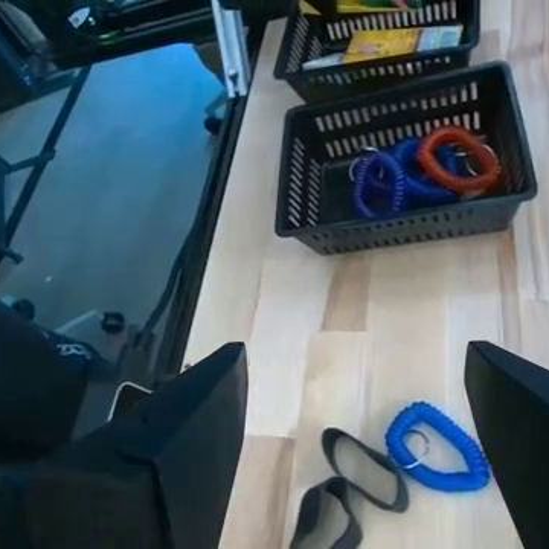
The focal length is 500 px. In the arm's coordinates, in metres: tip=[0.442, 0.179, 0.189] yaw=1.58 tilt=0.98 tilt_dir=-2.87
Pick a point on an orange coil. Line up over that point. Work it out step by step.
Orange coil: pixel (481, 182)
Spot straight below the gripper: (468, 492)
Offset right in the picture ≈ 0.040 m
Offset up in the picture ≈ 0.189 m
Picture right, in the arm's axes = (cos(yaw), sin(yaw)) = (cos(1.58), sin(1.58)) = (-0.009, 1.000)
Picture up, in the arm's axes = (-sin(yaw), cos(yaw)) = (-1.000, -0.009)
Move = offset right × picture right + offset up × picture up = 0.040 × (-0.009, 1.000) + 0.189 × (-1.000, -0.009) = (-0.189, 0.038) m
New position = tip + move = (0.442, 0.179) + (-0.189, 0.038) = (0.253, 0.217) m
Length of the move = √((-0.189)² + 0.038²) = 0.193 m
Lined up already (within 0.02 m)? 0.193 ≥ 0.02, so no
